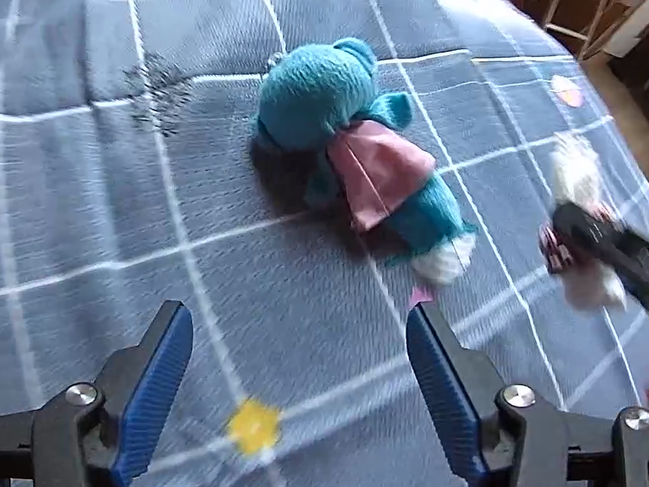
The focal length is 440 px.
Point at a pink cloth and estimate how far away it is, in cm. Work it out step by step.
Pixel: (377, 165)
Edge pixels: (343, 131), (402, 202)
Size in the image = √((402 − 343)² + (202 − 131)²) = 92 px
Physical size ≈ 5.6 cm
Depth = focal length × physical size ÷ size in the image = 440 × 5.6 ÷ 92 = 26.8 cm
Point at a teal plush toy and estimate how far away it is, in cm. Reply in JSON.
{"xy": [321, 103], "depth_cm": 24.3}
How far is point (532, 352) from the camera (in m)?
0.269
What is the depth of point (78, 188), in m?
0.227
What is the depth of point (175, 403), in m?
0.193
